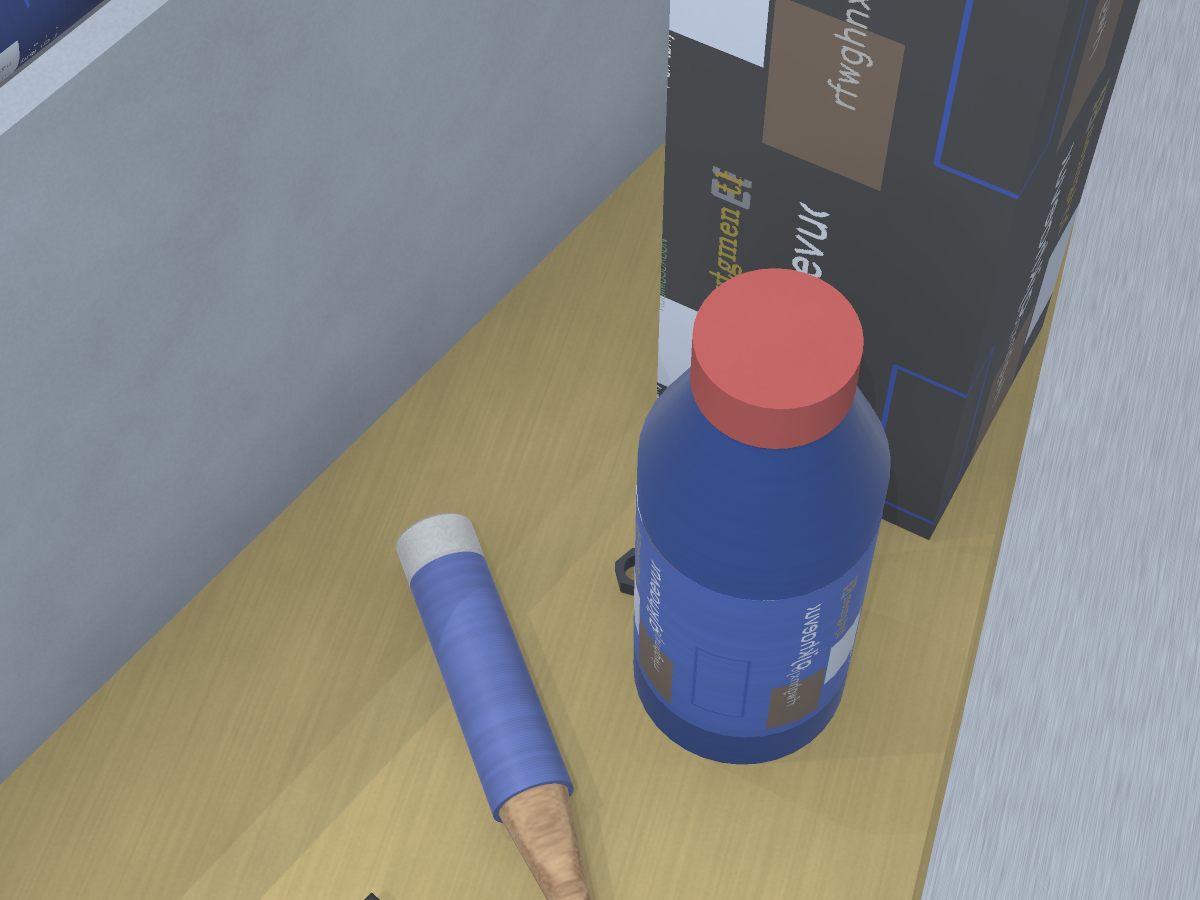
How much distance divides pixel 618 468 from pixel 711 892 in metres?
0.108

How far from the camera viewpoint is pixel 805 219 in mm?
431

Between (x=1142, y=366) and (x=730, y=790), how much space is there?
101.1 centimetres

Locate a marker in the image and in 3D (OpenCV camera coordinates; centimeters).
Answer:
(495,699), at (-2.3, 5.4, 46.3)

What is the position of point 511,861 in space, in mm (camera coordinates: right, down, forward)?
(-19, 89, 463)

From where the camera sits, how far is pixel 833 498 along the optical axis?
1.287ft

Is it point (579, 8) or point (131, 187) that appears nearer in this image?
point (131, 187)

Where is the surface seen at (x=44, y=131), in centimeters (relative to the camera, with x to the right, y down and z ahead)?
(-9.3, -5.3, 35.9)

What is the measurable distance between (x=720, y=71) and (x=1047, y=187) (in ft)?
0.235

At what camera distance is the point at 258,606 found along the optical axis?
0.496 meters

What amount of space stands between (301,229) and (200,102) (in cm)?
5.7

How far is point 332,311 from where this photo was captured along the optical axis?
47.4cm

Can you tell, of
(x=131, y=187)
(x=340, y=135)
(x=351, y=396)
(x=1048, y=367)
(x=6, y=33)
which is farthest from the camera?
(x=1048, y=367)

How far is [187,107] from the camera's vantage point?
38.8 cm

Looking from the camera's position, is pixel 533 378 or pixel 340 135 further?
pixel 533 378

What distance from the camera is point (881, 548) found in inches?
19.83

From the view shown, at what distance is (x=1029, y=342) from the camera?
1.714 ft

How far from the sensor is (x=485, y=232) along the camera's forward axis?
0.513 meters
